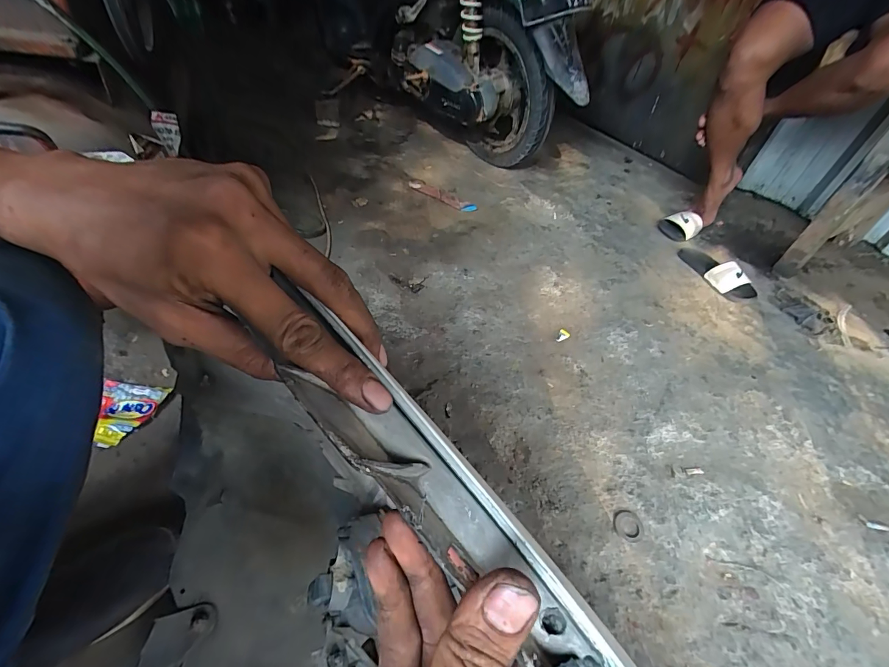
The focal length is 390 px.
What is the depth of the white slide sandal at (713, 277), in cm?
110.0
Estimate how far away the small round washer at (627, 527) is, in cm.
60.3
